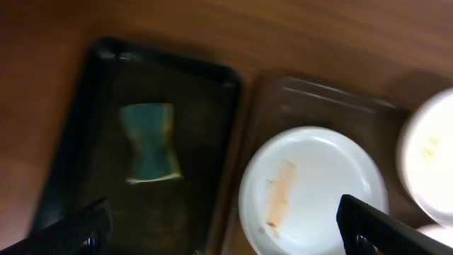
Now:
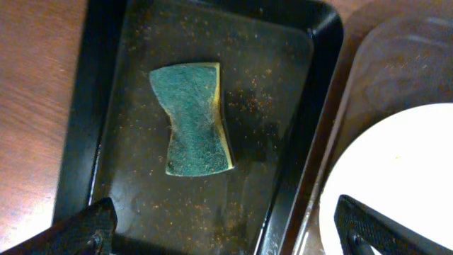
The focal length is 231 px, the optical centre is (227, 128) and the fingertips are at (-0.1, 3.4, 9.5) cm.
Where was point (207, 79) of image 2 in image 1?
[162, 114]
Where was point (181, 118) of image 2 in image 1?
[142, 140]
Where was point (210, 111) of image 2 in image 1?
[163, 136]
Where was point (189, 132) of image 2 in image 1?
[147, 149]
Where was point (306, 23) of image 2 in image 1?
[222, 79]
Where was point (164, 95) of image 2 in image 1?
[130, 124]
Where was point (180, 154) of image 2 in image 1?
[140, 164]
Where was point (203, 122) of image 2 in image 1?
[157, 143]
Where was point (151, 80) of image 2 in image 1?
[121, 114]
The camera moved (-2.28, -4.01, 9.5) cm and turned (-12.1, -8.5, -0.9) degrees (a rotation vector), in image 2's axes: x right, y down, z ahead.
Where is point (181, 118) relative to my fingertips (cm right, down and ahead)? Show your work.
Match in image 1: (142, 140)
Lens distortion: small
With the camera's turn undone = (142, 140) rotated by (12.1, 8.5, 0.9) degrees = (179, 90)
Shift in y = 90 - 118 = -28 px
Pixels from centre = 90 - 128 = -38 px
Depth = (focal length · move down - pixels from centre · move ahead) / shift = (231 · (-4.01) - (-38) · 9.5) / (-28) = (-926.31 - (-361)) / (-28) = -565.31 / (-28) = 20.2 cm
Right of the camera = (x - centre x) · depth / focal length = (181 - 227) · 20.2 / 231 = -4.0 cm
Down from the camera = (y - centre y) · depth / focal length = (118 - 128) · 20.2 / 231 = -0.9 cm
Offset = (right, down, depth) - fingertips = (-4.0, -0.9, 20.2) - (-0.1, 3.4, 9.5) = (-3.9, -4.3, 10.7) cm
Would the fingertips close on that exact spot? no
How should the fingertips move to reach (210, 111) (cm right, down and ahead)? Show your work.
Match in image 1: (163, 136)
Lens distortion: small
With the camera's turn undone = (163, 136) rotated by (12.1, 8.5, 0.9) degrees = (198, 86)
Shift in y = 86 - 111 = -25 px
Pixels from centre = 86 - 128 = -42 px
Depth = (focal length · move down - pixels from centre · move ahead) / shift = (231 · (-4.01) - (-42) · 9.5) / (-25) = (-926.31 - (-399)) / (-25) = -527.31 / (-25) = 21.1 cm
Right of the camera = (x - centre x) · depth / focal length = (210 - 227) · 21.1 / 231 = -1.6 cm
Down from the camera = (y - centre y) · depth / focal length = (111 - 128) · 21.1 / 231 = -1.6 cm
Offset = (right, down, depth) - fingertips = (-1.6, -1.6, 21.1) - (-0.1, 3.4, 9.5) = (-1.5, -5.0, 11.6) cm
Would the fingertips close on that exact spot? no
